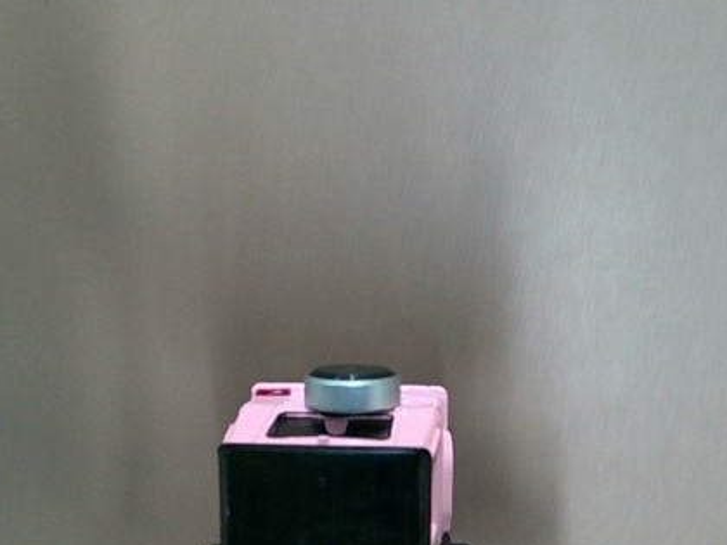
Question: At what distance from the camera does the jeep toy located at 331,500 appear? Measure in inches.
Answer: 5.2

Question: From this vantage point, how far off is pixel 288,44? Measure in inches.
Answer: 7.1

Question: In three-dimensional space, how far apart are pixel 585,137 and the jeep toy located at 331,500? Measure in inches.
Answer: 4.3

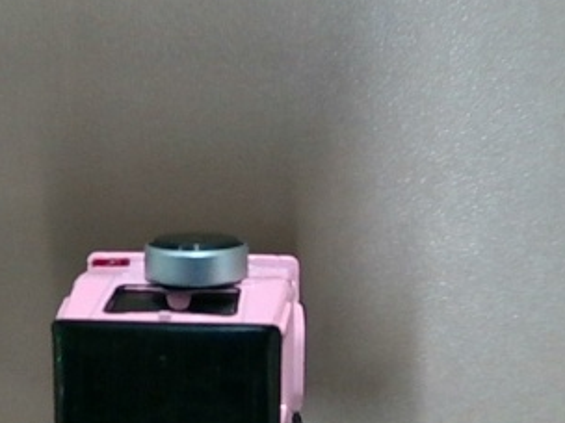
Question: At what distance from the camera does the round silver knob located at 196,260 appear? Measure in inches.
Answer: 5.5

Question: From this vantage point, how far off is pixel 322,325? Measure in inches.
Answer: 7.1

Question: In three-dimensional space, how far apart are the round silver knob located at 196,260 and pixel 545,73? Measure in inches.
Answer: 3.7

